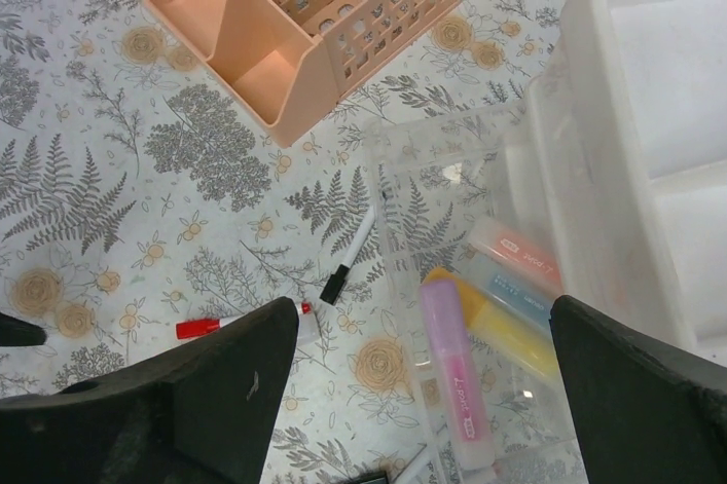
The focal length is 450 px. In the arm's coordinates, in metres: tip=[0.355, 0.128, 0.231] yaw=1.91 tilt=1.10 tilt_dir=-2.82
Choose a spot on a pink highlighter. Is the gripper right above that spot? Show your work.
Pink highlighter: pixel (457, 375)
Where the gripper would land: (416, 334)
Offset right in the image ≈ 0.023 m
Offset up in the image ≈ -0.028 m
Image right, in the arm's axes = (cos(yaw), sin(yaw)) = (cos(1.91), sin(1.91)) = (-0.333, 0.943)
Image up, in the arm's axes = (-sin(yaw), cos(yaw)) = (-0.943, -0.333)
Move = offset right × image right + offset up × image up = 0.023 × (-0.333, 0.943) + (-0.028) × (-0.943, -0.333) = (0.019, 0.031) m
Target = tip + move = (0.355, 0.128) + (0.019, 0.031) = (0.374, 0.159) m
Length of the move = √(0.019² + 0.031²) = 0.036 m
Lined up (within 0.02 m)? 0.036 ≥ 0.02, so no
